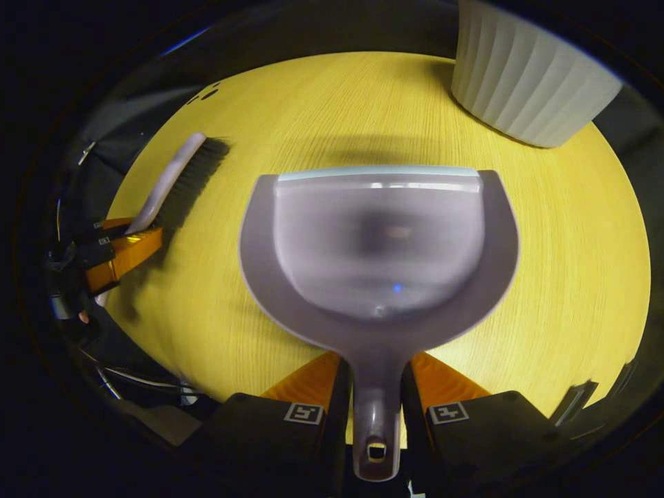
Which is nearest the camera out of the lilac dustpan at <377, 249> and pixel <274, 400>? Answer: Should be pixel <274, 400>.
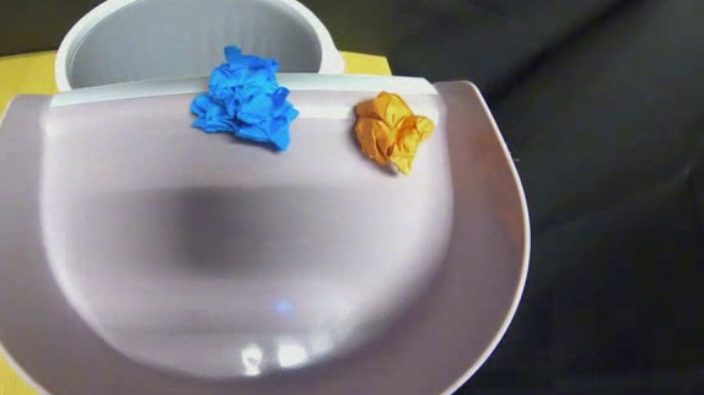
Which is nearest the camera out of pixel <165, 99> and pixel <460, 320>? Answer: Should be pixel <460, 320>.
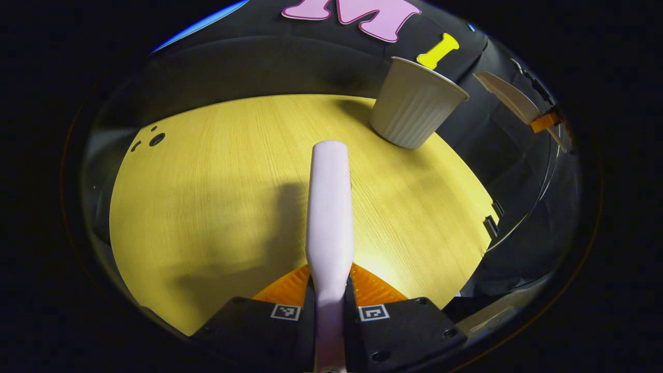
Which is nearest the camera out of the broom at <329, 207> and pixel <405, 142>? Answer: Should be the broom at <329, 207>.
